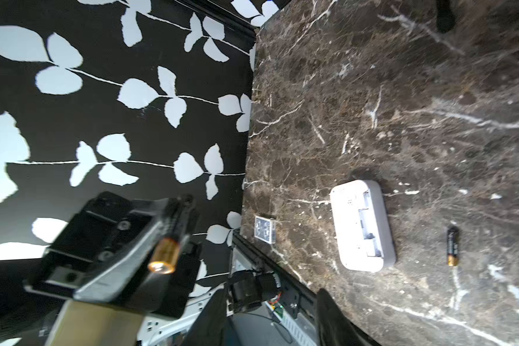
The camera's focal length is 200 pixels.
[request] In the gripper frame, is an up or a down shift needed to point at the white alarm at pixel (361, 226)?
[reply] Down.
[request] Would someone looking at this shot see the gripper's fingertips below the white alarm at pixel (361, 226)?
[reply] Yes.
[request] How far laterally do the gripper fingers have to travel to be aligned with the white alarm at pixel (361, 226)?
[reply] Right 14.7 cm.
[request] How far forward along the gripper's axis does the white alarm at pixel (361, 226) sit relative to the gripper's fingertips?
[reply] 19.6 cm.
